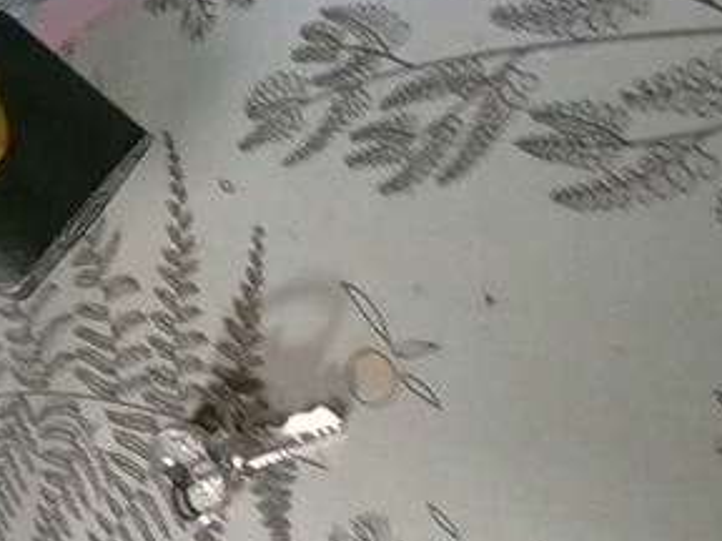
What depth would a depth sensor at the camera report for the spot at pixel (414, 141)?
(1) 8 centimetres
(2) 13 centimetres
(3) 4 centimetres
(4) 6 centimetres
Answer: (2)
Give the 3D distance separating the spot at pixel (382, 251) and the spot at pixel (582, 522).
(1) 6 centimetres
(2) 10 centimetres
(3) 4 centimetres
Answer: (3)
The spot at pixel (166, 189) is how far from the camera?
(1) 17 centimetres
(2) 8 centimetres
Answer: (1)
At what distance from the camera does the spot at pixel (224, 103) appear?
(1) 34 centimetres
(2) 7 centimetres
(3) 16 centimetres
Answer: (3)
